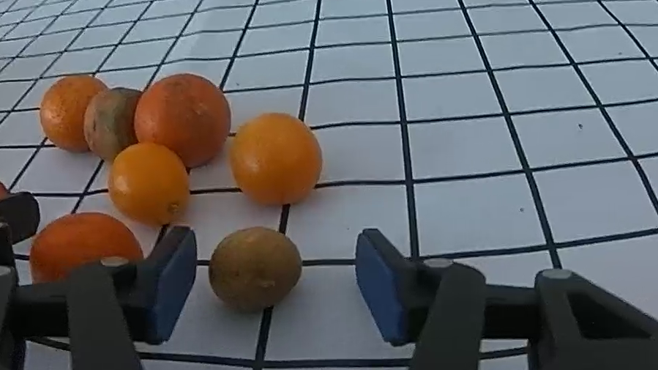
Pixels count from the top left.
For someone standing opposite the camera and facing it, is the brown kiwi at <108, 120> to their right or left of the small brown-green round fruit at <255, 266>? right
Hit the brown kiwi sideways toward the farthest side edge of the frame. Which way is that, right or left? right
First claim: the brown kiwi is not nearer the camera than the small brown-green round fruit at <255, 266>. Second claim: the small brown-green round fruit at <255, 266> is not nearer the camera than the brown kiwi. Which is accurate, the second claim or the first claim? the first claim
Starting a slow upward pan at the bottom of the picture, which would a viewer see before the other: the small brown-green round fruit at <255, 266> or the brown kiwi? the small brown-green round fruit
